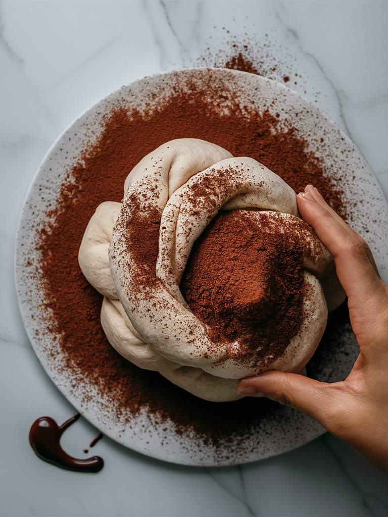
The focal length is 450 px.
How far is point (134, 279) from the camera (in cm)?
24.0
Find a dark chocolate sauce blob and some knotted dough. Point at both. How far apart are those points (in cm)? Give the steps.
Dark chocolate sauce blob: at (53, 448), depth ≈ 32.1 cm
Knotted dough: at (157, 292), depth ≈ 23.5 cm
Gap across the image ≈ 14.4 cm
Depth gap = 32.1 - 23.5 = 8.6 cm
Distance = √(gap across the image² + depth gap²) = √(14.4² + 8.6²) = 16.8 cm
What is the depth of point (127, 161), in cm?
30.4
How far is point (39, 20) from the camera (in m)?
0.322
